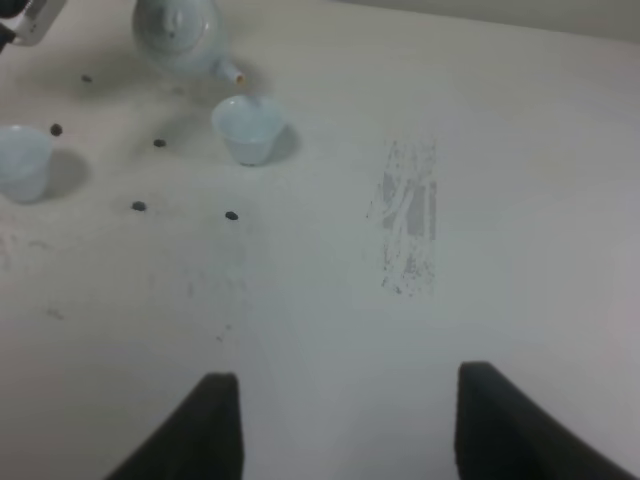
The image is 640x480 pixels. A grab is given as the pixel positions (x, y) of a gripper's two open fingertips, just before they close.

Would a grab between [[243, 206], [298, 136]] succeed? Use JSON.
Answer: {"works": false, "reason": "slips"}

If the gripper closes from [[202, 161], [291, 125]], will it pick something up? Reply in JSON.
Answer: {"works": true}

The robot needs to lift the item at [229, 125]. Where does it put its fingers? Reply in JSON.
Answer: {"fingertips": [[202, 148], [299, 144]]}

